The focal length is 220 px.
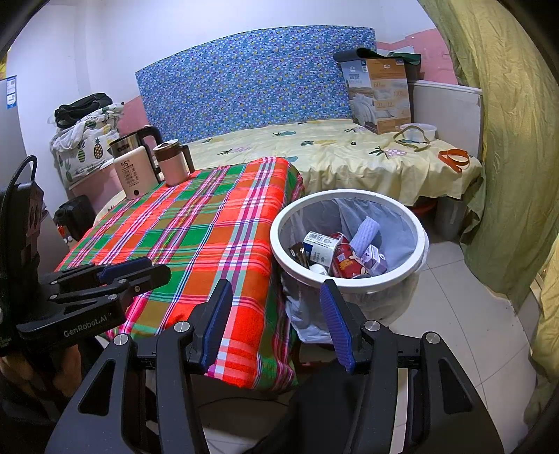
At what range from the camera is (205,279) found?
0.906ft

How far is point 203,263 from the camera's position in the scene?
30.1cm

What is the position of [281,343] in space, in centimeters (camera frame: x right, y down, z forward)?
(1.3, 16.9, 29.7)

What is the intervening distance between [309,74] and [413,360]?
172.5 centimetres

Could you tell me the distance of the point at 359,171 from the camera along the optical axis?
705 millimetres

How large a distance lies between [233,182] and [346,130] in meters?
1.032

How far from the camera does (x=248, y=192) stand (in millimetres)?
467

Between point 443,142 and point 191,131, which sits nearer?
point 443,142

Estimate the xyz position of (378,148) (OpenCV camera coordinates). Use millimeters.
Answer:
(438, -346, 773)

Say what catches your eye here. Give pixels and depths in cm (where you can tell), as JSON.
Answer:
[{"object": "bin", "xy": [349, 279]}, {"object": "trash", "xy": [339, 253], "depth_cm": 34.0}, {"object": "bed", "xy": [332, 154], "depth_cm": 82.2}]

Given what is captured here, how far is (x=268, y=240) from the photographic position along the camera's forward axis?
1.093 ft

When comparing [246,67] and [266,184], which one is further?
[246,67]

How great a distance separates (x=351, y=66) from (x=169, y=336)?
1567 millimetres

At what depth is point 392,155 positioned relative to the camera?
2.387 ft

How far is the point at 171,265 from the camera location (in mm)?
307

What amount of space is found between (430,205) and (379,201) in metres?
0.798

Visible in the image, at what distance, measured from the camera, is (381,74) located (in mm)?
893
